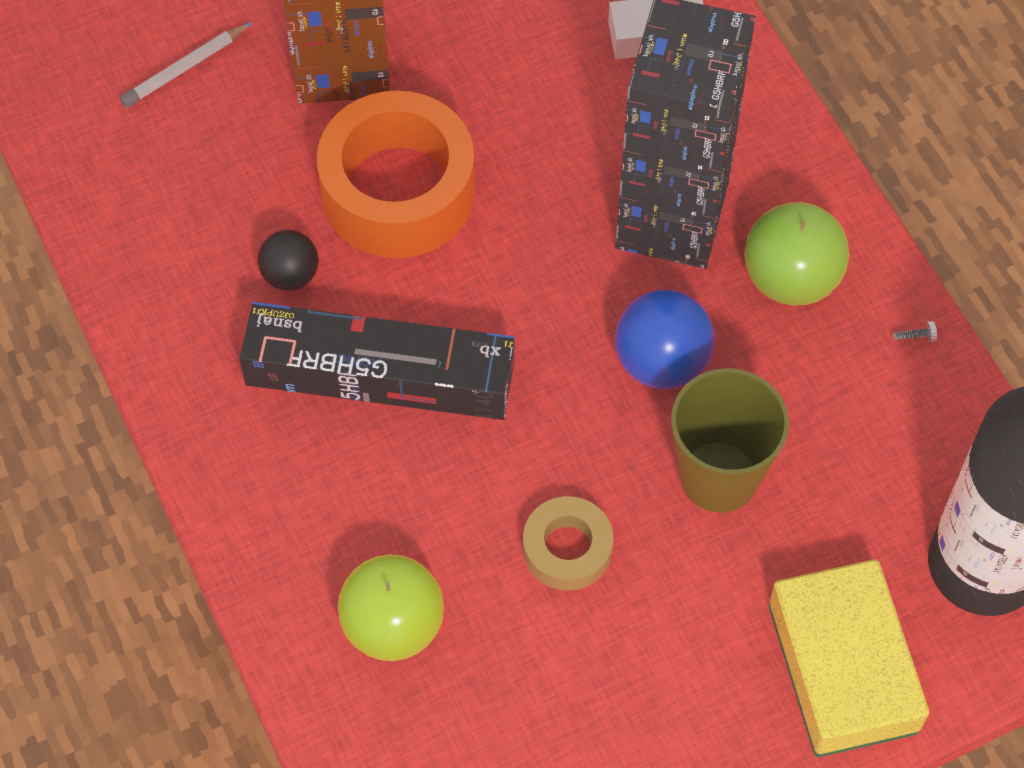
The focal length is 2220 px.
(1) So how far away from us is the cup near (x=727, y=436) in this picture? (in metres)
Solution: 1.51
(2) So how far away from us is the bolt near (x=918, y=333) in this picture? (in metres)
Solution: 1.55
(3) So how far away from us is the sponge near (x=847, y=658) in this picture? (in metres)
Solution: 1.41
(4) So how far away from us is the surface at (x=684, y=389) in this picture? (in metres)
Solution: 1.44
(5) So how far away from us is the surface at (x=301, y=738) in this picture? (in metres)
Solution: 1.43
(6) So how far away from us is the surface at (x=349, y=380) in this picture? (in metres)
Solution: 1.51
